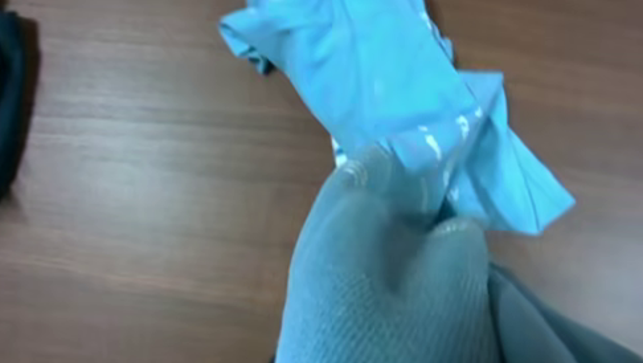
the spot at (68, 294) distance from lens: 36.0 centimeters
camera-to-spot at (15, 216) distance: 36.4 centimeters
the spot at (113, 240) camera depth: 36.2 centimeters
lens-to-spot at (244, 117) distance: 36.6 centimeters
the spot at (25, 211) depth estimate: 36.4 centimeters
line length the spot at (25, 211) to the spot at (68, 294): 7.9 centimeters
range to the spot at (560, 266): 35.5 centimeters
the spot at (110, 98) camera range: 36.9 centimeters
